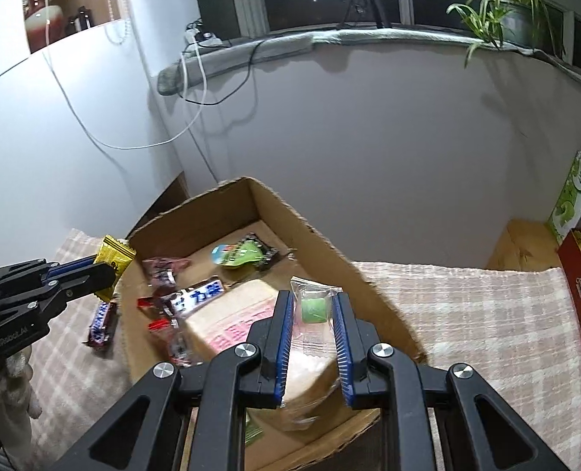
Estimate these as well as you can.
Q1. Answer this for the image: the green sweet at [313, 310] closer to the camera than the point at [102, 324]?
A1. yes

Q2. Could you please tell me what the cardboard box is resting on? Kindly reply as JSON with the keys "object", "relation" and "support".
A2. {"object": "cardboard box", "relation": "on", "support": "table with a woven-patterned cover"}

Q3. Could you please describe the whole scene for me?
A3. An open cardboard box holding several wrapped items sits on a table with a light woven-patterned cover, with a grey wall behind it. A black gripper reaches in from the bottom of the view, with a clear wrapper containing something green between its fingers, while another black robot arm at the left holds a yellow wrapped item. A green plant and some cables can be seen near the top.

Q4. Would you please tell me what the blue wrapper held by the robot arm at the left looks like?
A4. That wrapper is actually yellow, not blue.

